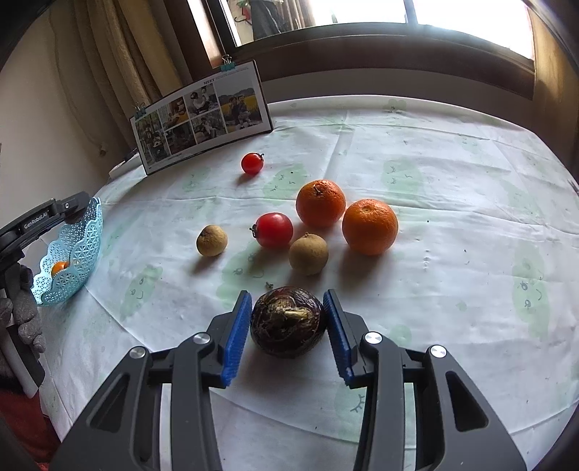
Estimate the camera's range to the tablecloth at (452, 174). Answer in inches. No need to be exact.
That's 7 inches.
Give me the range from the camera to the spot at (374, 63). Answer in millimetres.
472 millimetres.
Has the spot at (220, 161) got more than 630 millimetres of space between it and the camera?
no
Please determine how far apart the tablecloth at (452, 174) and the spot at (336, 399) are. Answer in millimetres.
Estimated: 234 millimetres.
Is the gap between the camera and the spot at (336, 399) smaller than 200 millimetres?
yes
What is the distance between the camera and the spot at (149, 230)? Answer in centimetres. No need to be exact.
Somewhere near 25 centimetres.
